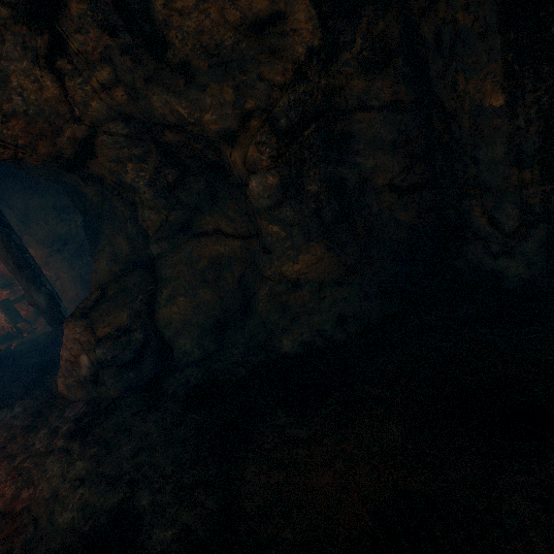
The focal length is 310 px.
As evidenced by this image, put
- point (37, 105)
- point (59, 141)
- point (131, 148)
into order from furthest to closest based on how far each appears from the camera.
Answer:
point (131, 148) → point (59, 141) → point (37, 105)

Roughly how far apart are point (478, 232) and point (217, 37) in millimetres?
3492

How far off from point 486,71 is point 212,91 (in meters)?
2.57

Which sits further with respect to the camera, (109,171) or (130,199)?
(130,199)

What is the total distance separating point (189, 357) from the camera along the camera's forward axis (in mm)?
4393

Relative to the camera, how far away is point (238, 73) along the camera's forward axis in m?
3.27

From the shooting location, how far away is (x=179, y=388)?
401 cm

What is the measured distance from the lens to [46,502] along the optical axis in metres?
2.96

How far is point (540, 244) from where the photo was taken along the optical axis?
3.26 m

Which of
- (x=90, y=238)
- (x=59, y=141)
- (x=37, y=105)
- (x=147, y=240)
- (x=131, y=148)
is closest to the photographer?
(x=37, y=105)

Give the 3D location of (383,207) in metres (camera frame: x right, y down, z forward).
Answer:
(1.48, -0.97, 4.40)

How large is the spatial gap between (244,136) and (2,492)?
186 inches

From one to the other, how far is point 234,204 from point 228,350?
6.91 ft

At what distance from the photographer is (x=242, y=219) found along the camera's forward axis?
446cm

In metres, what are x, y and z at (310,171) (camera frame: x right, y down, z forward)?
(0.41, -1.30, 3.86)

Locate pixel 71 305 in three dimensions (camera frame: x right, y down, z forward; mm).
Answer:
(-6837, 937, 10036)

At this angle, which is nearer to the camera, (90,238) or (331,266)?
(331,266)

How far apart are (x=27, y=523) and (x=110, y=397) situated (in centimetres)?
160

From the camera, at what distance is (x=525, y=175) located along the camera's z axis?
3043 mm

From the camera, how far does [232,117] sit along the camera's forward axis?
3.38 m

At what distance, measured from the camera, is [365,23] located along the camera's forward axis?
3385 mm

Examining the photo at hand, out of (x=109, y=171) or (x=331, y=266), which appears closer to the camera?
(x=331, y=266)

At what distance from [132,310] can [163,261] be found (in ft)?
2.76
